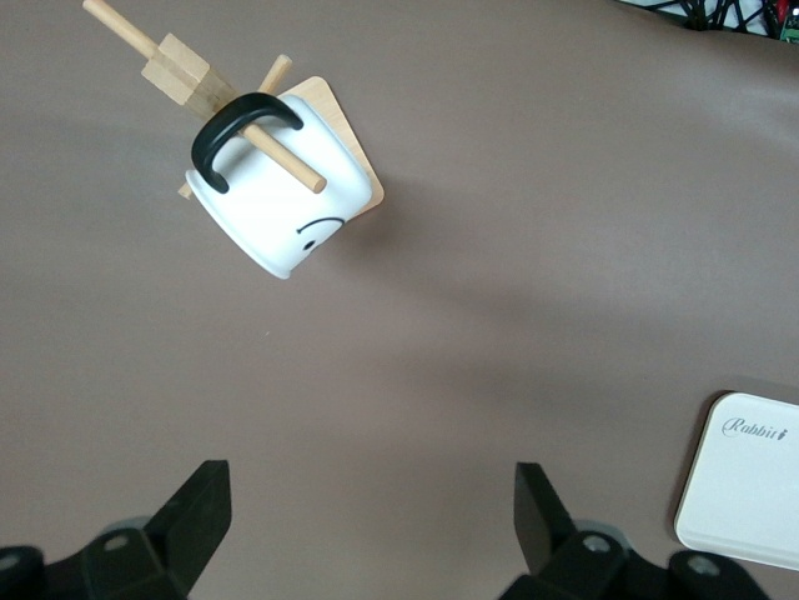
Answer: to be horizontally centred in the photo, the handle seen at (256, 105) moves right.
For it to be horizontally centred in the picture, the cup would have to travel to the right.
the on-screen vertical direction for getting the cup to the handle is up
